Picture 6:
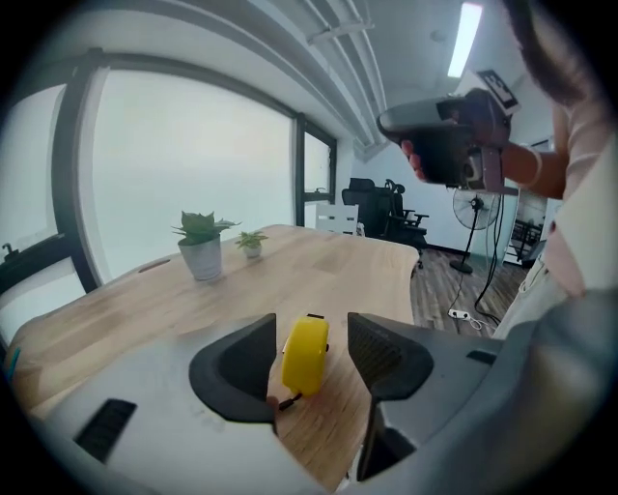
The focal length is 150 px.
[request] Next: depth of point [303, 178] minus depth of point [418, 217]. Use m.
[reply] -0.51 metres
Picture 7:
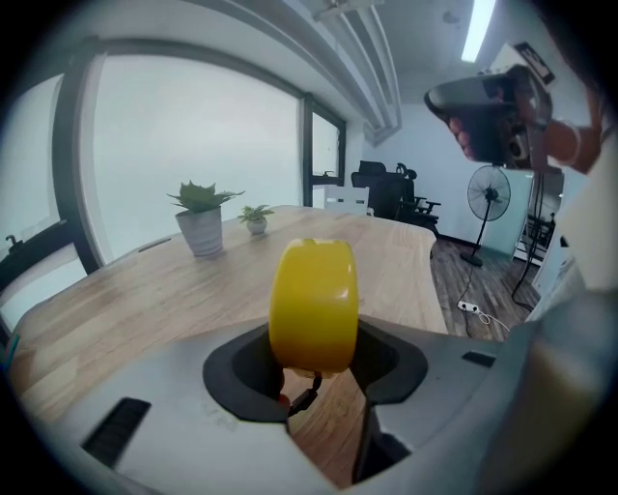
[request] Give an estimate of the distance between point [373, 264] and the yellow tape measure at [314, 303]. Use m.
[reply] 0.24 metres
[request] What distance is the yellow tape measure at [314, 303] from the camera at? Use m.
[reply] 0.07 metres
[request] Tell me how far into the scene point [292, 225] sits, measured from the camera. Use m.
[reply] 0.48 metres
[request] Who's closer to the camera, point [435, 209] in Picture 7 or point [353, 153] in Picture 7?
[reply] point [353, 153] in Picture 7
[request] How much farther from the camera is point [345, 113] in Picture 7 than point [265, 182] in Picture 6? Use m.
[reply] 0.25 metres
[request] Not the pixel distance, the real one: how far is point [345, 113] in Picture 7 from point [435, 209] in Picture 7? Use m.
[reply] 2.17 metres
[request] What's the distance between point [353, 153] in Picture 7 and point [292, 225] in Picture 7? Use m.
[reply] 1.93 metres
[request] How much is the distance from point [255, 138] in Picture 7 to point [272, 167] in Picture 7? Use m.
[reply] 0.26 metres
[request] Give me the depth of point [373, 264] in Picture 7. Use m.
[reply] 0.27 metres
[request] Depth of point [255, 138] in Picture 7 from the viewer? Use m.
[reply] 0.88 metres
